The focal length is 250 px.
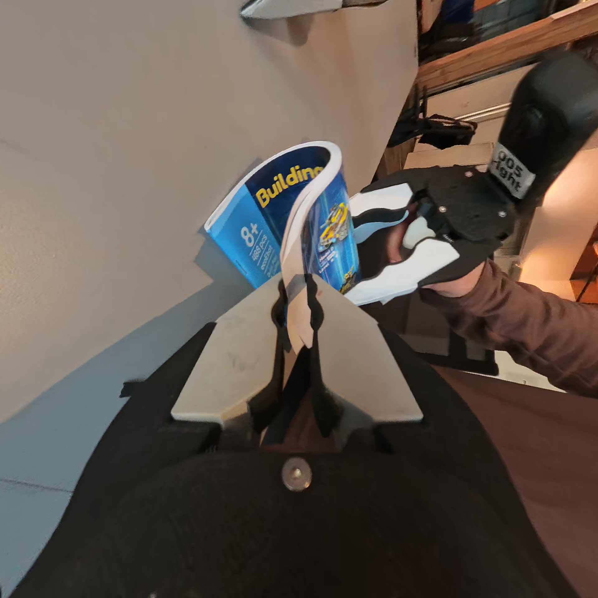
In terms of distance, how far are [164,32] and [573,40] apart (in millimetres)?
3450

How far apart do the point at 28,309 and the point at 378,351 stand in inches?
4.43

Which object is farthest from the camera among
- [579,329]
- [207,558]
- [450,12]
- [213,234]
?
[450,12]

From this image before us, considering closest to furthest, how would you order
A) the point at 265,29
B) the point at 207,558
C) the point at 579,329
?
the point at 207,558 < the point at 265,29 < the point at 579,329

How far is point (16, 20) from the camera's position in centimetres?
7.4

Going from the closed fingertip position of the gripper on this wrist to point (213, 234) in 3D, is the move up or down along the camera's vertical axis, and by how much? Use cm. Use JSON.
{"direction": "up", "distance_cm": 1.8}

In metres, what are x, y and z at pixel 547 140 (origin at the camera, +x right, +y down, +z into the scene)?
(0.138, -0.088, 0.140)

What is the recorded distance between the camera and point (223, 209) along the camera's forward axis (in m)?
0.134

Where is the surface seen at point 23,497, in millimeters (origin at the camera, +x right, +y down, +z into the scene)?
(-88, 63, 80)

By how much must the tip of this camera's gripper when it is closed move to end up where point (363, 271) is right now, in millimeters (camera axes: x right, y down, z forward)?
(77, -17, 143)

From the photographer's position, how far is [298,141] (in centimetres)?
21.2

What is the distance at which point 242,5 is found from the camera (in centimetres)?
15.1

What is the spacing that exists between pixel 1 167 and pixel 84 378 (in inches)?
2.79

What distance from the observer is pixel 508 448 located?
0.209 m

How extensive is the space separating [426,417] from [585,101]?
17.1 cm

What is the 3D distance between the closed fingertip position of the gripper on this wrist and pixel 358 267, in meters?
0.054

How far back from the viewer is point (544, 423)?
0.223m

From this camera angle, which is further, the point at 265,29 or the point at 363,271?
the point at 363,271

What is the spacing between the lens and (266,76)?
173mm

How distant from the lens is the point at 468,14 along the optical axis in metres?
4.246

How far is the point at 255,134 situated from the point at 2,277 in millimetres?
150

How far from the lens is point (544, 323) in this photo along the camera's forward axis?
288 millimetres

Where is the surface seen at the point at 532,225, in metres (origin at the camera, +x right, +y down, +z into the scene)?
(4.433, -1.387, 4.764)

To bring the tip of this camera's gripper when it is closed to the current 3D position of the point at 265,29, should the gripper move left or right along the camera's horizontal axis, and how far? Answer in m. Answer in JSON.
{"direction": "left", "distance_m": 0.023}

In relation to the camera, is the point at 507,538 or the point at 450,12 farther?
the point at 450,12

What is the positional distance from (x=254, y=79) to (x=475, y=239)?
19.0 centimetres

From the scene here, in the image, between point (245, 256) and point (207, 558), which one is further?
point (245, 256)
